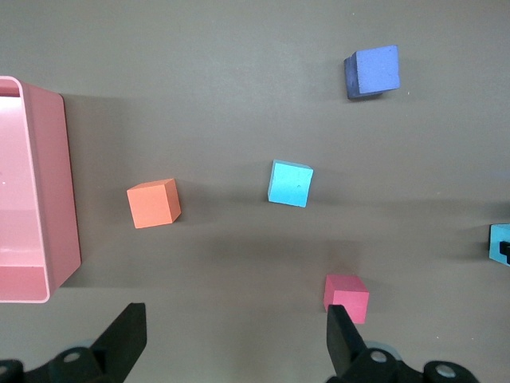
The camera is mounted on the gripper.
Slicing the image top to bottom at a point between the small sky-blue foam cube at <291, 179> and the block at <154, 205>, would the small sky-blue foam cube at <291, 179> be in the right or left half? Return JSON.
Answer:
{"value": "right"}
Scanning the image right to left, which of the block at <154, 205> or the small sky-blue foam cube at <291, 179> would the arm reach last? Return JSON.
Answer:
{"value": "the block"}
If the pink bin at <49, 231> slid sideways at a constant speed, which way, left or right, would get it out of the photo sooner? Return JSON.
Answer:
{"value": "left"}
